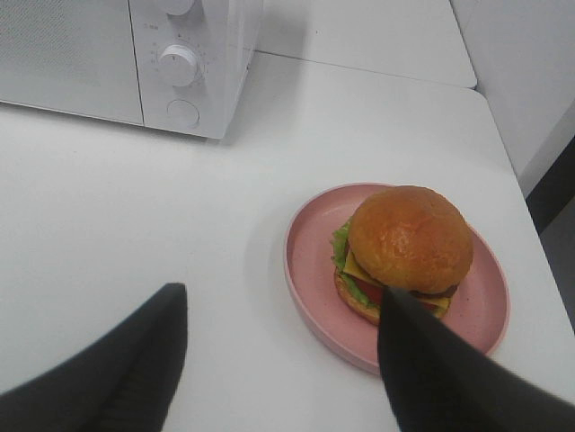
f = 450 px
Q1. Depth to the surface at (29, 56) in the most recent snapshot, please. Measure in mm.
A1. around 453 mm

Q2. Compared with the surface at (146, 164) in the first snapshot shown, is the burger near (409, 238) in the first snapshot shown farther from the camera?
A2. no

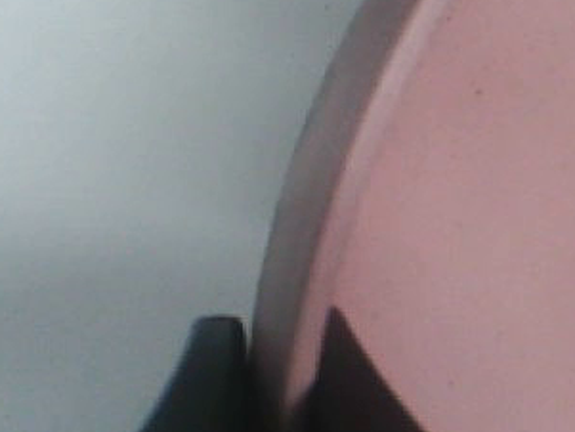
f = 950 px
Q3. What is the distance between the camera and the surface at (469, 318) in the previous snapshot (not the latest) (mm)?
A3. around 386 mm

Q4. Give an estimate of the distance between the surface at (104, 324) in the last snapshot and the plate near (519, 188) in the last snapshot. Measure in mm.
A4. around 177 mm

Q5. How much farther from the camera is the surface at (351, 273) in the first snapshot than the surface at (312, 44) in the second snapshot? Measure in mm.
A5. 62 mm

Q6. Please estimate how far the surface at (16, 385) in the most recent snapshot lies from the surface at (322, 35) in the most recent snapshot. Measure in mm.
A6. around 138 mm

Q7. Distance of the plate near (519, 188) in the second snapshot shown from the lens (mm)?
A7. around 131 mm

